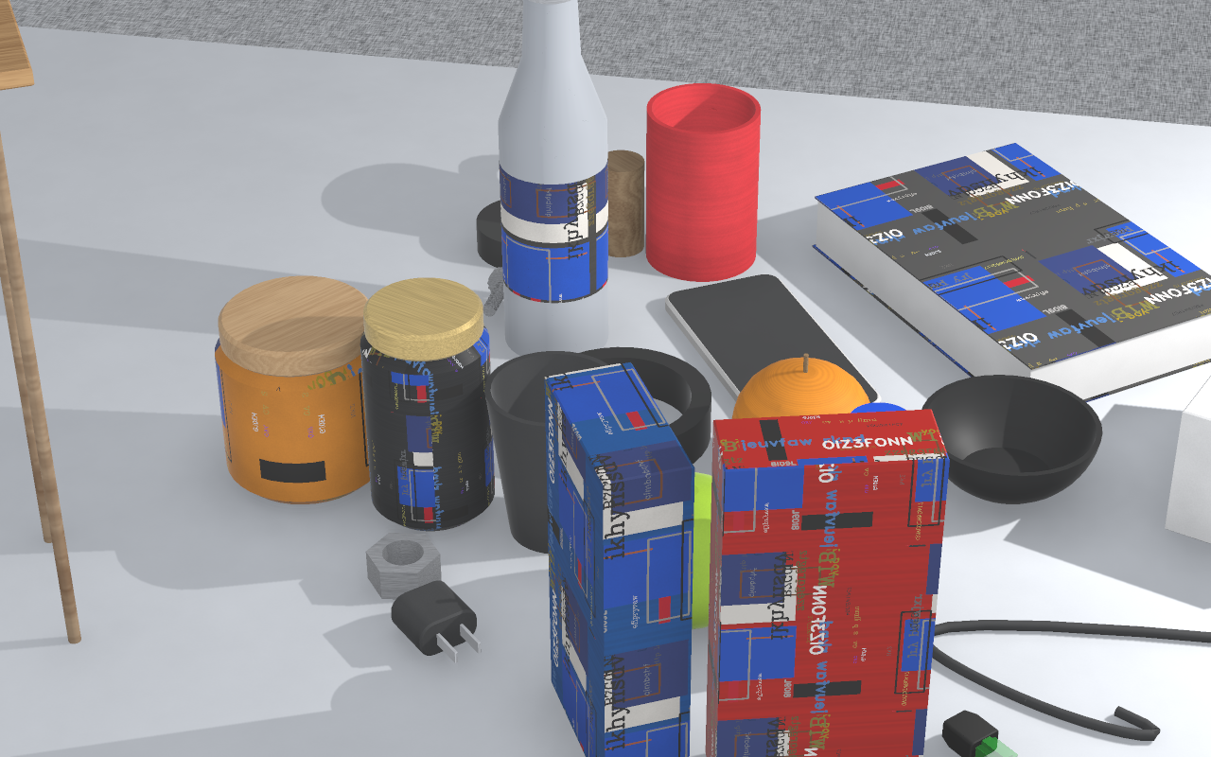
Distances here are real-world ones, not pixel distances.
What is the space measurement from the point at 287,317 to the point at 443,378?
10.3cm

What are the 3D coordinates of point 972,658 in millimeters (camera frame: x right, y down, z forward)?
(174, 133, 1132)

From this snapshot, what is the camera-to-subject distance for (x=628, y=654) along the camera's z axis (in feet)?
3.31

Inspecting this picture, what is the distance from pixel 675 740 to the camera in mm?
1044

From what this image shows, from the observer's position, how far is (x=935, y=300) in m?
1.35

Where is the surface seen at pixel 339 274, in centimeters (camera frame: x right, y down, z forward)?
(-16.1, -6.3, 143.8)

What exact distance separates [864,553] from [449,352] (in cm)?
27.3

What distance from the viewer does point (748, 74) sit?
362.4cm

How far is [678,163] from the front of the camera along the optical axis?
4.556 feet

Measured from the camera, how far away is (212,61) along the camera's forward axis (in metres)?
1.69

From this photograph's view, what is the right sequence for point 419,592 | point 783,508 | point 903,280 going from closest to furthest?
point 783,508 → point 419,592 → point 903,280

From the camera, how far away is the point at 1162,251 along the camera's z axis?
138.6 cm

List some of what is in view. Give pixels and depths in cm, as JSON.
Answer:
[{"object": "box", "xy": [619, 564], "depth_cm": 98.2}, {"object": "cylinder", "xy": [625, 203], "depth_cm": 143.4}]

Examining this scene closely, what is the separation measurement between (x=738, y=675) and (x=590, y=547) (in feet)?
0.27

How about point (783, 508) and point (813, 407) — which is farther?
point (813, 407)

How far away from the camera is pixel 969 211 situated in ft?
4.68

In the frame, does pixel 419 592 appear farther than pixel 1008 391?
No

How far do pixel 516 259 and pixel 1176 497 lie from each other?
38.2 centimetres
